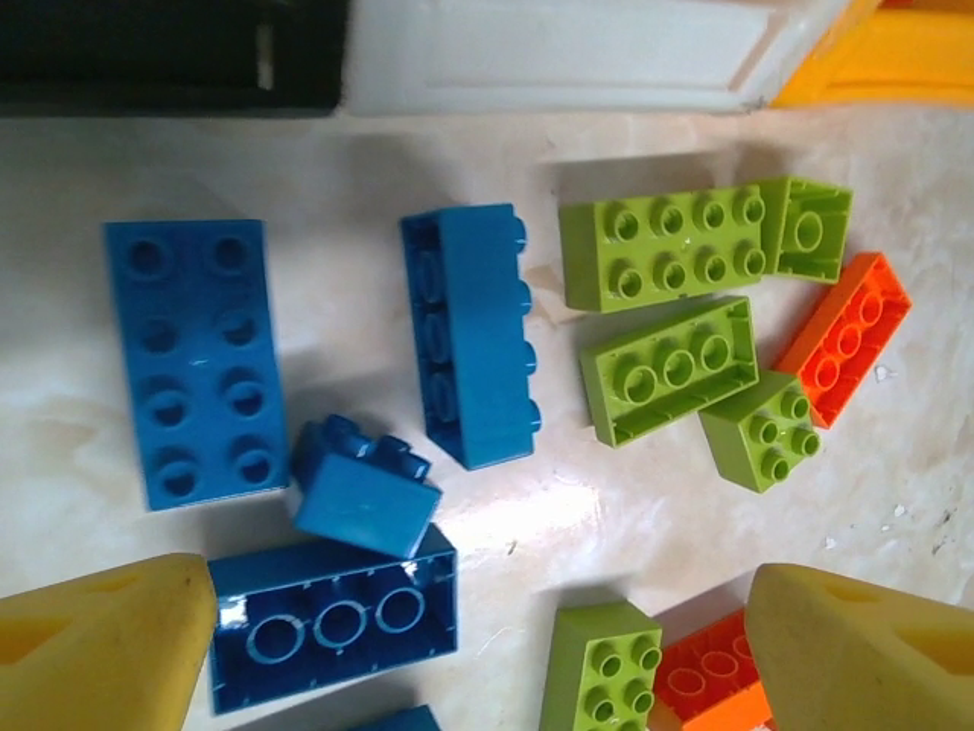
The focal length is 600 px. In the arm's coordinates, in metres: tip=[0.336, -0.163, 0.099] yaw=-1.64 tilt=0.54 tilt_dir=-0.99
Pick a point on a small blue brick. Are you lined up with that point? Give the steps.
Small blue brick: pixel (362, 488)
Where the gripper would land: (385, 488)
Error right in the image ~ -0.005 m
Error up in the image ~ 0.001 m
Image right, in the arm's axes = (cos(yaw), sin(yaw)) = (cos(-1.64), sin(-1.64)) = (-0.069, -0.998)
Image up, in the arm's axes = (-sin(yaw), cos(yaw)) = (0.998, -0.069)
Move = error right * image right + error up * image up = -0.005 * (-0.069, -0.998) + 0.001 * (0.998, -0.069) = (0.001, 0.005) m
New position = tip + move = (0.336, -0.163) + (0.001, 0.005) = (0.337, -0.158) m
Length of the move = sqrt(0.001**2 + 0.005**2) = 0.005 m
Lined up (within 0.02 m)? 0.005 < 0.02, so yes
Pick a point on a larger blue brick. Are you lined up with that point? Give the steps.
Larger blue brick: pixel (332, 617)
Where the gripper would land: (385, 488)
Error right in the image ~ -0.010 m
Error up in the image ~ -0.039 m
Image right, in the arm's axes = (cos(yaw), sin(yaw)) = (cos(-1.64), sin(-1.64)) = (-0.069, -0.998)
Image up, in the arm's axes = (-sin(yaw), cos(yaw)) = (0.998, -0.069)
Move = error right * image right + error up * image up = -0.010 * (-0.069, -0.998) + (-0.039) * (0.998, -0.069) = (-0.038, 0.013) m
New position = tip + move = (0.336, -0.163) + (-0.038, 0.013) = (0.298, -0.150) m
Length of the move = sqrt((-0.038)**2 + 0.013**2) = 0.040 m
Lined up (within 0.02 m)? 0.040 >= 0.02, so no
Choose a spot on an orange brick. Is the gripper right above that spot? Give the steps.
Orange brick: pixel (842, 335)
Where the gripper would land: (385, 488)
Error right in the image ~ 0.183 m
Error up in the image ~ 0.030 m
Image right, in the arm's axes = (cos(yaw), sin(yaw)) = (cos(-1.64), sin(-1.64)) = (-0.069, -0.998)
Image up, in the arm's axes = (-sin(yaw), cos(yaw)) = (0.998, -0.069)
Move = error right * image right + error up * image up = 0.183 * (-0.069, -0.998) + 0.030 * (0.998, -0.069) = (0.017, -0.185) m
New position = tip + move = (0.336, -0.163) + (0.017, -0.185) = (0.353, -0.348) m
Length of the move = sqrt(0.017**2 + (-0.185)**2) = 0.186 m
Lined up (within 0.02 m)? 0.186 >= 0.02, so no
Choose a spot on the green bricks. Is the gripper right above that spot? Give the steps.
Green bricks: pixel (661, 259)
Where the gripper would land: (385, 488)
Error right in the image ~ 0.087 m
Error up in the image ~ 0.055 m
Image right, in the arm's axes = (cos(yaw), sin(yaw)) = (cos(-1.64), sin(-1.64)) = (-0.069, -0.998)
Image up, in the arm's axes = (-sin(yaw), cos(yaw)) = (0.998, -0.069)
Move = error right * image right + error up * image up = 0.087 * (-0.069, -0.998) + 0.055 * (0.998, -0.069) = (0.049, -0.091) m
New position = tip + move = (0.336, -0.163) + (0.049, -0.091) = (0.385, -0.254) m
Length of the move = sqrt(0.049**2 + (-0.091)**2) = 0.103 m
Lined up (within 0.02 m)? 0.103 >= 0.02, so no
